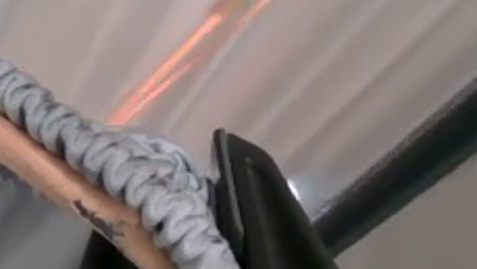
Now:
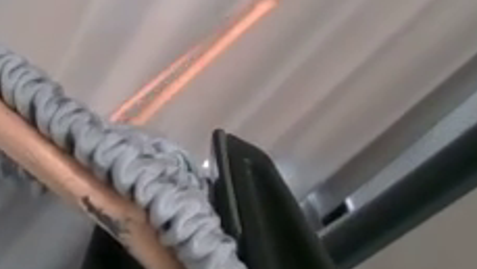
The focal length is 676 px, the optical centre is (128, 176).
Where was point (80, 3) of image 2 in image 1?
[94, 18]
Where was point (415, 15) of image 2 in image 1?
[427, 24]
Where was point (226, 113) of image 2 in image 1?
[241, 124]
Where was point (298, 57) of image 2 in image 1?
[312, 67]
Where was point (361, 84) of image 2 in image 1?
[375, 93]
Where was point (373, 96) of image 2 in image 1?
[389, 105]
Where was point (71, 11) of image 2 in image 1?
[87, 26]
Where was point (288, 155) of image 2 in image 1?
[305, 164]
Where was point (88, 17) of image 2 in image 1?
[103, 32]
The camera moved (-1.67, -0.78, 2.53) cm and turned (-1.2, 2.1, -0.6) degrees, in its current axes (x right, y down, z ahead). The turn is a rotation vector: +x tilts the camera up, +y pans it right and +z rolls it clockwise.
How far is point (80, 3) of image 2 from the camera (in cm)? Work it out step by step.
Same point in image 1: (94, 18)
Lens distortion: small
Without the rotation = (94, 18) rotated by (1.2, -2.1, 0.6) degrees = (71, 2)
Shift in x = 71 - 80 = -9 px, too small to triangulate
Depth by eye ≈ 110.7 cm
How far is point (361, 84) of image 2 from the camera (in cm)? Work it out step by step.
Same point in image 1: (375, 93)
Lens distortion: small
Without the rotation = (375, 93) rotated by (1.2, -2.1, 0.6) degrees = (349, 82)
Shift in x = 349 - 361 = -12 px
Pixels from centre = 349 - 128 = 221 px
Depth = (focal length × move right - pixels from centre × move ahead) / shift = (676 × (-1.67) - 221 × 2.53) / (-12) = (-1128.92 - 559.13) / (-12) = -1688.05 / (-12) = 140.7 cm
